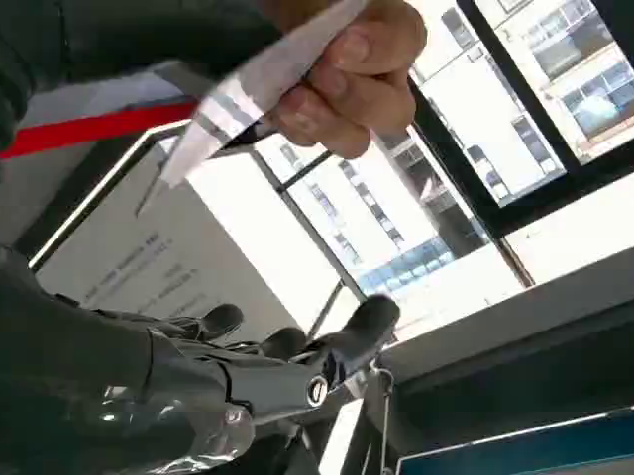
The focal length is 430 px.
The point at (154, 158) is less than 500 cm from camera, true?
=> yes
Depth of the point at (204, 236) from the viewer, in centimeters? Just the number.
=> 291.5
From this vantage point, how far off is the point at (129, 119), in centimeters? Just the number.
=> 95.6
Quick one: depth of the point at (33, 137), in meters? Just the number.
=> 0.772
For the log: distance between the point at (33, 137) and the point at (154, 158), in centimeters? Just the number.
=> 220.6
